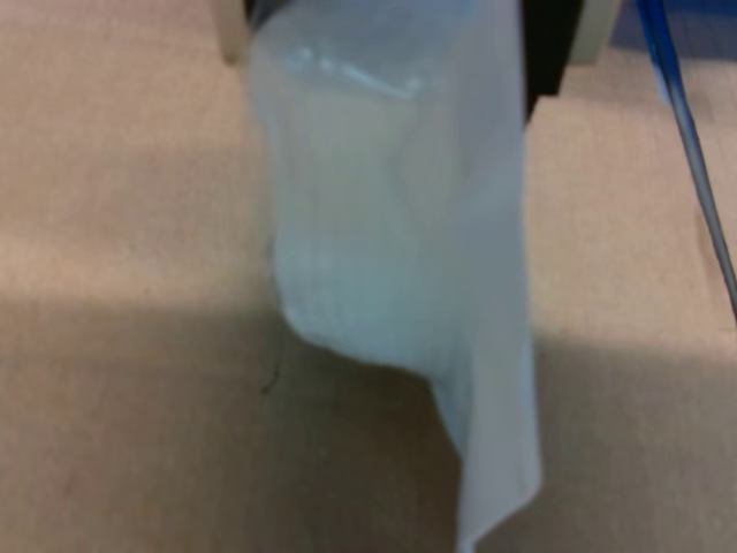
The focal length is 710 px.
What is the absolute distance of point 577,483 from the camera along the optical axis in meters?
0.101

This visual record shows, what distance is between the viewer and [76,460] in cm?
9.6

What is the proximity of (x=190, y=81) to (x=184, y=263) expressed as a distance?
46 mm

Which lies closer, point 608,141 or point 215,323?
point 215,323

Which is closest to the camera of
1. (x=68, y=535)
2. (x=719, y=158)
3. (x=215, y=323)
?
(x=68, y=535)

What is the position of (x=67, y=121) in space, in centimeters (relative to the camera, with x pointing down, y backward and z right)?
(-2.9, -13.4, -5.7)

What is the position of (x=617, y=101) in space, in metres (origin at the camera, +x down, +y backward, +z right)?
(-0.037, -0.154, 0.053)

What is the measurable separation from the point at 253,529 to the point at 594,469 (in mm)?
48

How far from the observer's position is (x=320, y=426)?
103 millimetres

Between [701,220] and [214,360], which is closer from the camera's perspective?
[214,360]

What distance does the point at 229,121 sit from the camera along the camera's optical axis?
13.9 centimetres

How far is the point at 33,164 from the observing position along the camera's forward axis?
0.415 ft

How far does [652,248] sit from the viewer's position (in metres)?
0.129

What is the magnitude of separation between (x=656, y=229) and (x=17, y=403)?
110mm

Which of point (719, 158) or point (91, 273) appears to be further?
point (719, 158)

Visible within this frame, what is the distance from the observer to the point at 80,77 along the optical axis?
5.57 inches

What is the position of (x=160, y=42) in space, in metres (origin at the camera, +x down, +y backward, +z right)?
(-0.049, -0.150, -0.044)

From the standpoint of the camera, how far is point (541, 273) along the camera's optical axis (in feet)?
0.402

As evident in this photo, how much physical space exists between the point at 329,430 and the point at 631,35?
124mm

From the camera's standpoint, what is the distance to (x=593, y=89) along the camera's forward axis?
155 millimetres

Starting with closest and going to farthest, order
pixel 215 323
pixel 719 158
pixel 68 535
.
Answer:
pixel 68 535, pixel 215 323, pixel 719 158
